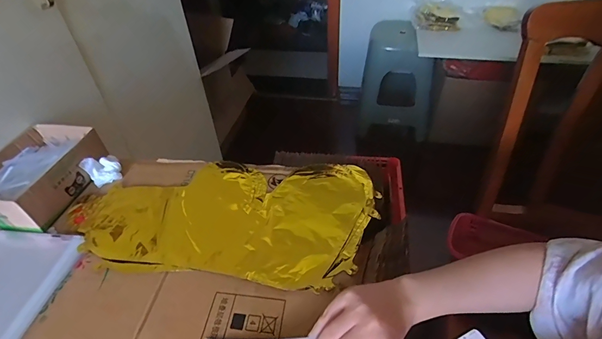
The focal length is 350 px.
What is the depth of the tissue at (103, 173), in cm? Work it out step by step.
Edge pixels: (88, 174), (119, 161)
Actual span ≈ 5.7 cm
Span in the image = √((119 − 88)² + (174 − 161)²) = 34 px
Distance = focal length × actual span / span in the image = 350 × 5.7 / 34 = 58.7 cm
